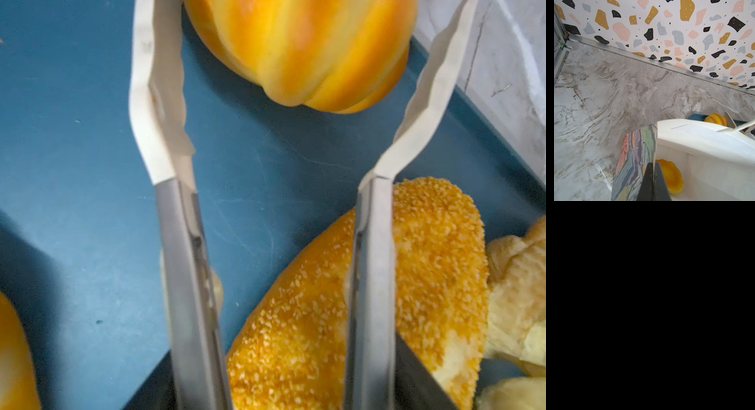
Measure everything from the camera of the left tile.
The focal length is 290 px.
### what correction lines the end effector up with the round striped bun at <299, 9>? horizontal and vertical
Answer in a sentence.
Lining the jaws up with the round striped bun at <299, 9> requires a translation of 0.4 cm to the right and 8.8 cm up.

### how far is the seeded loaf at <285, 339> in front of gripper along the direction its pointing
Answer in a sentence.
Ignoring sideways offset, the seeded loaf at <285, 339> is ahead of the fingertips along the gripper's axis by 1.4 cm.

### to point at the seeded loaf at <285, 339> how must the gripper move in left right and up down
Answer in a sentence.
The in-plane displacement between the gripper axis and the seeded loaf at <285, 339> amounts to 0.0 cm to the left and 2.2 cm down.

